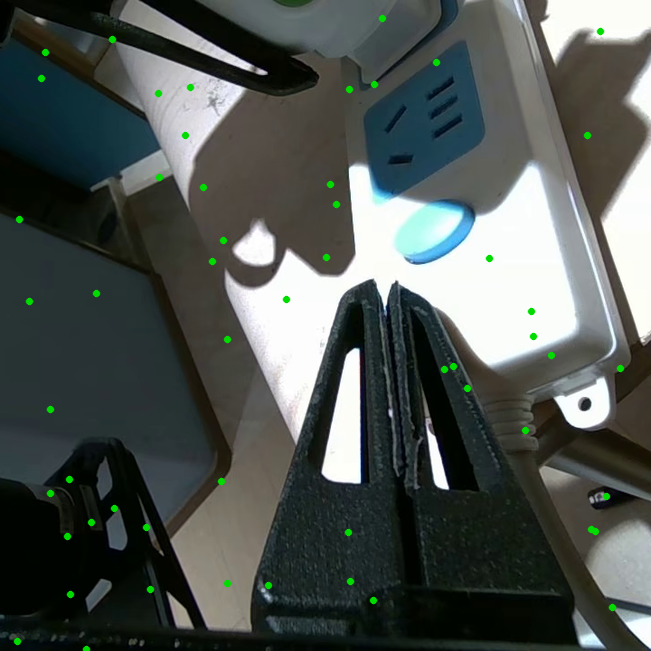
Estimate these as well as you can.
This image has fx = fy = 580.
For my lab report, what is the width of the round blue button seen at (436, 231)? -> about 1.7 cm
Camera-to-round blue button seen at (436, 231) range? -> about 13.3 cm
